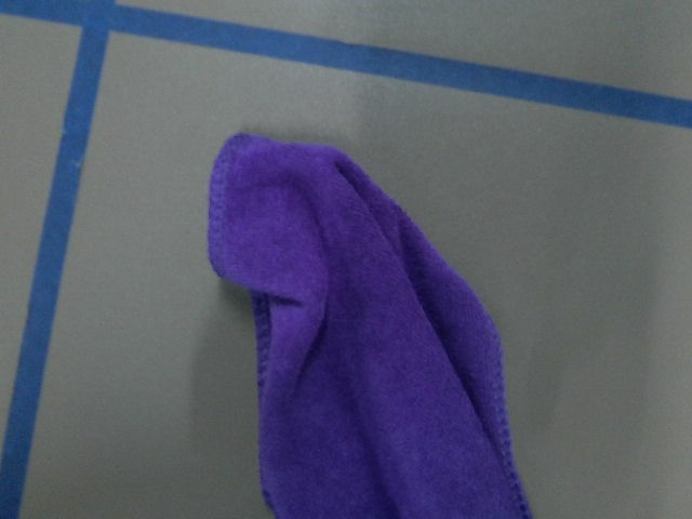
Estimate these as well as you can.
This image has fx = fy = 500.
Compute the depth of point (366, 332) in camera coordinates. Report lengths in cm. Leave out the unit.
16.0
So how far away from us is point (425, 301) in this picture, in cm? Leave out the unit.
16.9
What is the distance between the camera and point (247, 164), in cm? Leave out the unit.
15.7
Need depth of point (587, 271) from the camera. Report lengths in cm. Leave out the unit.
17.7
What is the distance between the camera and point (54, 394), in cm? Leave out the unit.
17.8
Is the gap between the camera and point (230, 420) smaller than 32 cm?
yep
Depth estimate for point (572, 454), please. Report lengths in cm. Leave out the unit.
17.6
